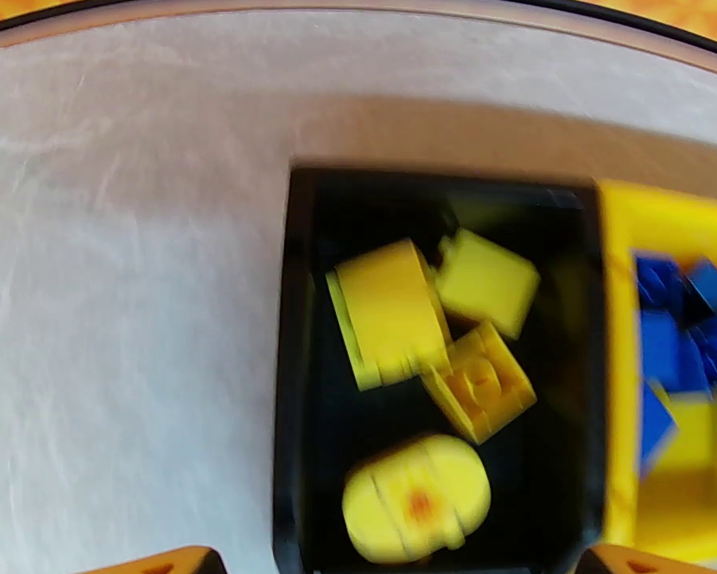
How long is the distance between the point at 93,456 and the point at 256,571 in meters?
0.10

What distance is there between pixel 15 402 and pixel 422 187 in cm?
24.6

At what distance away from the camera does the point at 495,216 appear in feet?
0.68

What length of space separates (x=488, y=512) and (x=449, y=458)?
4.9 centimetres

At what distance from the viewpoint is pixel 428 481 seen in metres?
0.21

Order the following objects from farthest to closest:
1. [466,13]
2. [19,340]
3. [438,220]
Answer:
[466,13] → [19,340] → [438,220]

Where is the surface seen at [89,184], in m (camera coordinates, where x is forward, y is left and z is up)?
(0.273, 0.155, 0.059)

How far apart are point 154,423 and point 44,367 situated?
2.93 inches

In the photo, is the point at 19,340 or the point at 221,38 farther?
the point at 221,38

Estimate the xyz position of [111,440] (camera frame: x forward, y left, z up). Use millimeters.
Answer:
(245, 128, -78)

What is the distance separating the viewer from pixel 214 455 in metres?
0.25

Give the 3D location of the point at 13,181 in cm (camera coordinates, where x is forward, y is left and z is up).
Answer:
(27.4, 21.6, 6.7)

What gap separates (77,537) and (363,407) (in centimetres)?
17.6

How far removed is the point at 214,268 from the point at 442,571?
179 mm

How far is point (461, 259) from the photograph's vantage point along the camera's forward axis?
0.23 metres

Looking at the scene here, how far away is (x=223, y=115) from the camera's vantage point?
28.2 cm

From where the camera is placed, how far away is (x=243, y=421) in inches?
9.81

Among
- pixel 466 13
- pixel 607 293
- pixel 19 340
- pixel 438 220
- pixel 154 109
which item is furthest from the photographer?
pixel 466 13

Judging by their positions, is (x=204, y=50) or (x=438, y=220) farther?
(x=204, y=50)

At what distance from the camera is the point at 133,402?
250 millimetres

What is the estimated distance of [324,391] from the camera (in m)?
0.25

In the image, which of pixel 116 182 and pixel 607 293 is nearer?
pixel 607 293

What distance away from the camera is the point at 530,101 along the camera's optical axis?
28.8cm
